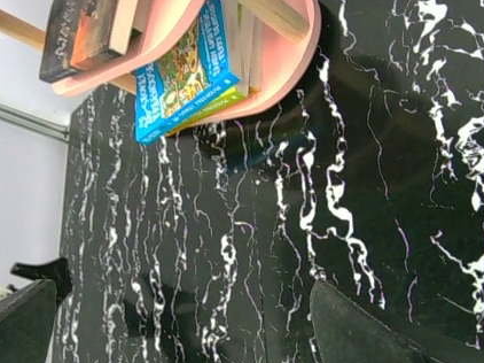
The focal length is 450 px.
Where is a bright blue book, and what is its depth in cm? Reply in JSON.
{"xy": [201, 67], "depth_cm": 57.4}
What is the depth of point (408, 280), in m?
0.410
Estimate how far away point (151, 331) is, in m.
0.695
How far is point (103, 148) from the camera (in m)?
0.967
